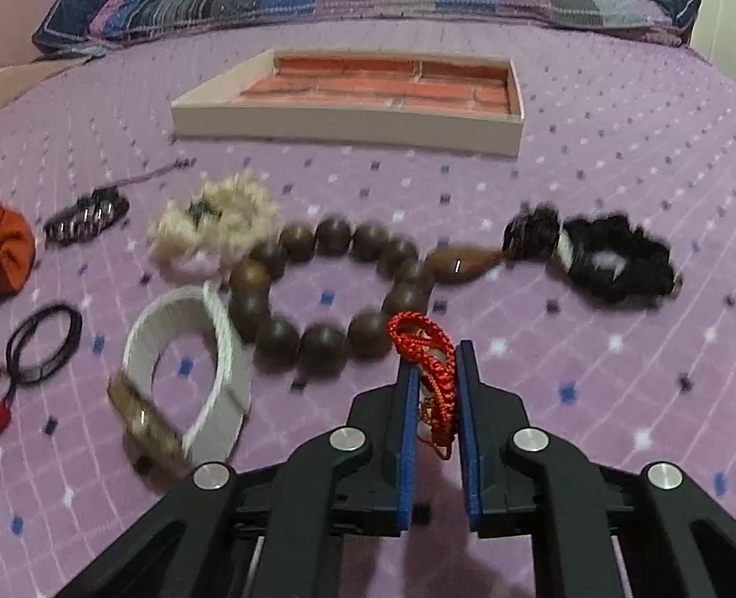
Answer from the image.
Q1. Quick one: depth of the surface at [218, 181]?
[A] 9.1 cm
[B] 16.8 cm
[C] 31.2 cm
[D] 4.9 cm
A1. [C]

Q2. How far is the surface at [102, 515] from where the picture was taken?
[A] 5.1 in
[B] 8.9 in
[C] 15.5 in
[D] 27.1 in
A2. [A]

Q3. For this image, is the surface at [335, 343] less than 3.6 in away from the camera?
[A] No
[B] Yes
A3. [A]

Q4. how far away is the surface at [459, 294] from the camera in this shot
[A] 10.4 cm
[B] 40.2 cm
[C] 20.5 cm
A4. [C]

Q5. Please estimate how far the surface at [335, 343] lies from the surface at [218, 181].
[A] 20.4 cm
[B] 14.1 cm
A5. [A]

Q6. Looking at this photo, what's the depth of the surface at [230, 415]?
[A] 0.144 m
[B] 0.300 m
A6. [A]

